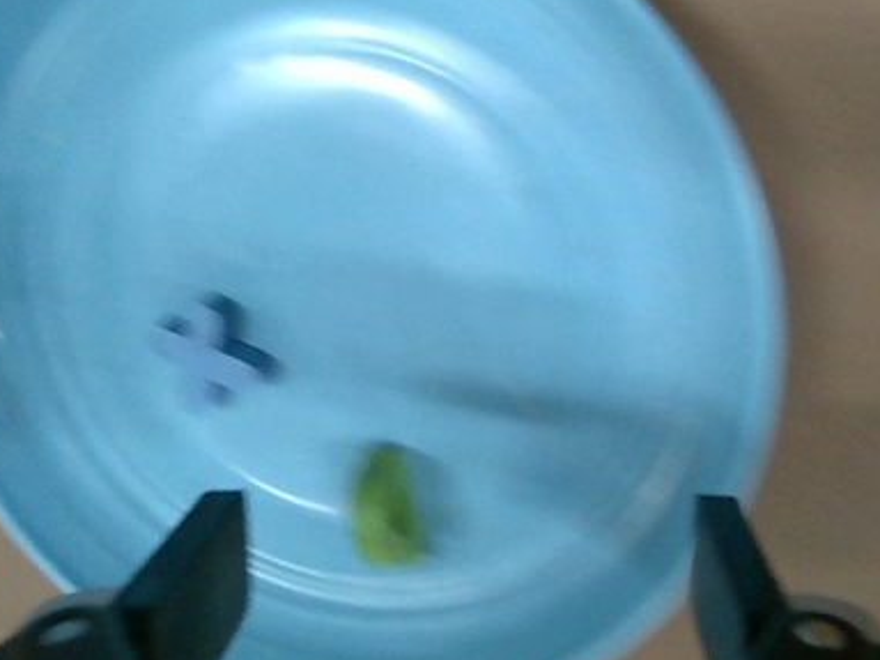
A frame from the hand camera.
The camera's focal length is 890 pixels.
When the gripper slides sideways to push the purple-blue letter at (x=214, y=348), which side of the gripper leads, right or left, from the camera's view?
left
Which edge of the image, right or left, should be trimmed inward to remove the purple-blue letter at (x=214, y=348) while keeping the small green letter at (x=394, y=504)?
left
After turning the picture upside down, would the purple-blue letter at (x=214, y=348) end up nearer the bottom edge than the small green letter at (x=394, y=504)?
yes
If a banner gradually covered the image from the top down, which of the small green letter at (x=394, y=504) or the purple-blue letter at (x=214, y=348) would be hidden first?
the purple-blue letter
